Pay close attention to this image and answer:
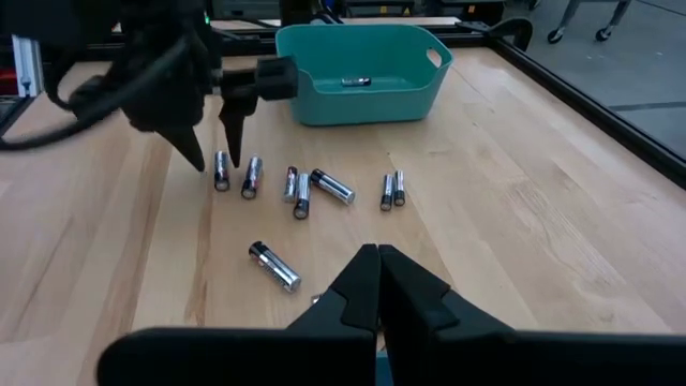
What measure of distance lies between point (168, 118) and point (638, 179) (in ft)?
1.540

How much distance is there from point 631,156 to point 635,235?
5.90 inches

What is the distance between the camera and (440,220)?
0.320m

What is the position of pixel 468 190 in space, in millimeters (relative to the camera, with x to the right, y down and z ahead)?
(125, -5, 354)

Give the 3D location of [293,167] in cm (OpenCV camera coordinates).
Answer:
(-5.4, -2.8, 35.5)

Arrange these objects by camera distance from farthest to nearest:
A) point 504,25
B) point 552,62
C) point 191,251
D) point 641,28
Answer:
point 641,28 > point 552,62 > point 504,25 > point 191,251

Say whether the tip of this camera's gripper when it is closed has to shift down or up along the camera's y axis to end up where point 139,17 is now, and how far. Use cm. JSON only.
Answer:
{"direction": "up", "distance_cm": 14.0}

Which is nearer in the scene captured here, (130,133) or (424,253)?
(424,253)

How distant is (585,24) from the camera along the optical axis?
3.669 meters

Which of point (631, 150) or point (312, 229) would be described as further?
point (631, 150)

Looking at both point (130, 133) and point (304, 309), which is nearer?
point (304, 309)

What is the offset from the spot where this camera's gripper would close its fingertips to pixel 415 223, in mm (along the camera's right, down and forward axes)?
(53, 7, 207)

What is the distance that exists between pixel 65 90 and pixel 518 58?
694 mm

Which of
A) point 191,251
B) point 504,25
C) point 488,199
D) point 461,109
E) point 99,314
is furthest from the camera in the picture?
point 504,25

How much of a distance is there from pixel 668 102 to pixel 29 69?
11.036ft

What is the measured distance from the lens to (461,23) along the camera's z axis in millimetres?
700

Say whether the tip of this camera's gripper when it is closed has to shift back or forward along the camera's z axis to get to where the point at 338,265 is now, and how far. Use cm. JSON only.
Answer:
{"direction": "forward", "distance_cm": 16.9}

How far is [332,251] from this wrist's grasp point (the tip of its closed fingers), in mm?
182

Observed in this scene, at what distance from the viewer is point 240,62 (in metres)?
0.551

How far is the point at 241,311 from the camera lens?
0.245 meters

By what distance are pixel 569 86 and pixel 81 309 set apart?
631mm

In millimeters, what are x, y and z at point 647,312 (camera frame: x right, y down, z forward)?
(229, 89, 260)

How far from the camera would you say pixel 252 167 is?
0.348 metres

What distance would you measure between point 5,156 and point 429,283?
46.7 centimetres

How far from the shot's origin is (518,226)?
319 mm

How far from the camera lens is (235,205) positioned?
32.1 cm

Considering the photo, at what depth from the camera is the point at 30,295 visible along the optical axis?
9.65 inches
